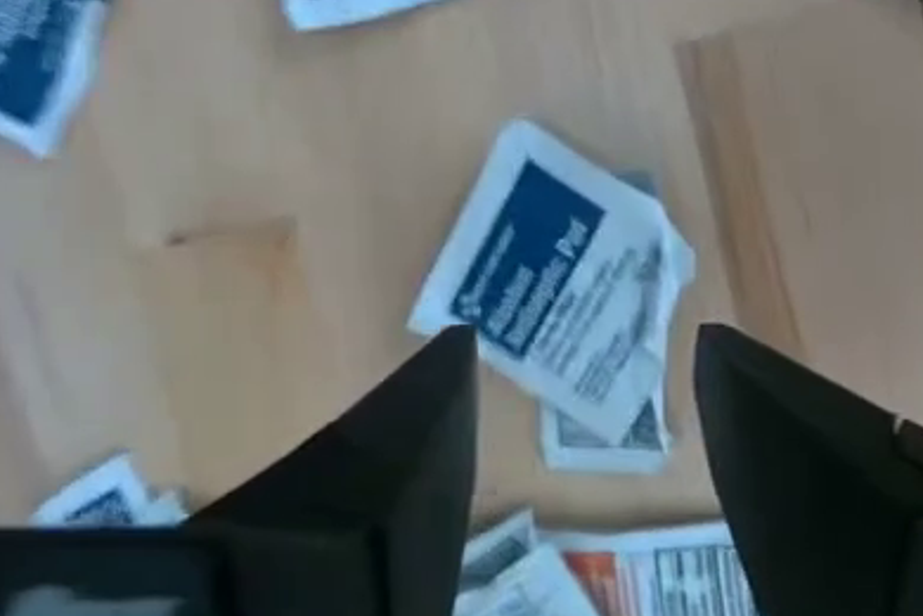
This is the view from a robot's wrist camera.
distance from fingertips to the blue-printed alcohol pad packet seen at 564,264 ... 2.4 in
